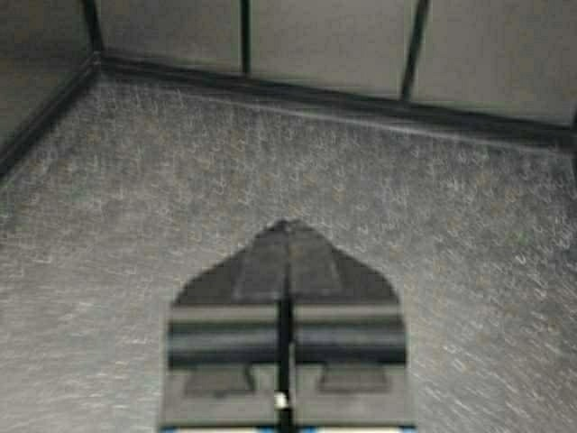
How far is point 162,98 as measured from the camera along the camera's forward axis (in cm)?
156.6

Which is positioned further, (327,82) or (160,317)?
(327,82)

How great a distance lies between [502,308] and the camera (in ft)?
3.724

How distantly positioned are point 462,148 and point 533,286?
42.5 centimetres

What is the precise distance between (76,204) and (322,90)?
27.42 inches

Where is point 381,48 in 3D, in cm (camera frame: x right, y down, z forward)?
(17.7, -39.8, 149.9)

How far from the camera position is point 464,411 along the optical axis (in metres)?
0.993

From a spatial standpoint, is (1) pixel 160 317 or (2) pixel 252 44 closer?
(1) pixel 160 317

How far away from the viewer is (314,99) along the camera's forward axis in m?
1.579

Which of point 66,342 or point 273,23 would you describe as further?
point 273,23

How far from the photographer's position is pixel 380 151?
4.732 ft

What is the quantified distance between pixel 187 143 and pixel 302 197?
1.104ft

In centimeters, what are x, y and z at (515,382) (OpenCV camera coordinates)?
(35.9, 32.1, 103.0)

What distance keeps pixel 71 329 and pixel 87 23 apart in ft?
3.005

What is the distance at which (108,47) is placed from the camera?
167.0 centimetres

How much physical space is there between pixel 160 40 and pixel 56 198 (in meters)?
0.576

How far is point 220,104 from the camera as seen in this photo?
5.101ft

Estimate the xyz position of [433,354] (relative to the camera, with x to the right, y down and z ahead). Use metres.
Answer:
(0.221, 0.280, 1.066)

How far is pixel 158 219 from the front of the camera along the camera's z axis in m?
1.279

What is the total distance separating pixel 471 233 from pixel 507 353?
0.288 metres

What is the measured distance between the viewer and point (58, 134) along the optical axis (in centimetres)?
145.7
